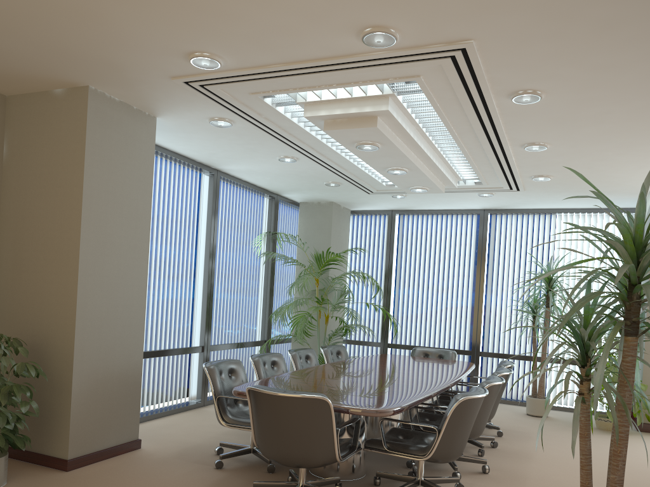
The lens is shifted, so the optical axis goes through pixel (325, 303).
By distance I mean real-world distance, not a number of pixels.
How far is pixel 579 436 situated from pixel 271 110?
11.9 feet

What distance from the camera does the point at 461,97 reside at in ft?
13.6

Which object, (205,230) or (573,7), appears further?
(205,230)

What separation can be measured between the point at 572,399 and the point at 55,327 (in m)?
7.19

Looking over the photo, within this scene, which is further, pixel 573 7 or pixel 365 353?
pixel 365 353

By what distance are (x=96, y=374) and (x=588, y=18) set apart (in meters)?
4.24

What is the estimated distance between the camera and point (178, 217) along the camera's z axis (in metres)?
6.66

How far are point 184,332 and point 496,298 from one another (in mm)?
4936

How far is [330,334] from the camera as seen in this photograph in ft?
30.2

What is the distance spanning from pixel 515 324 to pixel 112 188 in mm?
5698

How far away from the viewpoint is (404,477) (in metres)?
4.40

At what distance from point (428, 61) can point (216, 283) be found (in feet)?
15.4

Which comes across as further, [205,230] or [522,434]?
[205,230]

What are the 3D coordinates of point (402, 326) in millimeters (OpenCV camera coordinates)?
(1315, 408, 9542)

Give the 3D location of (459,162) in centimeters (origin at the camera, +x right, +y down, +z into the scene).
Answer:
(148, -155, 614)

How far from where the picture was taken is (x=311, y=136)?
540 centimetres

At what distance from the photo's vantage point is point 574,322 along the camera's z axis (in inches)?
82.2

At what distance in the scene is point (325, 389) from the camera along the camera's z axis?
4481mm

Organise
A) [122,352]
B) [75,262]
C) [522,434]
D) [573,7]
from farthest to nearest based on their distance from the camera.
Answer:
[522,434] > [122,352] > [75,262] > [573,7]

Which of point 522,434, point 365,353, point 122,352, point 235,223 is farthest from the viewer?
point 365,353

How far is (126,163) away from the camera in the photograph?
481cm

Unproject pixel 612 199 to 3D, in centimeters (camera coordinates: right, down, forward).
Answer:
(387, -140, 754)

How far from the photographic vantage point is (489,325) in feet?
29.4
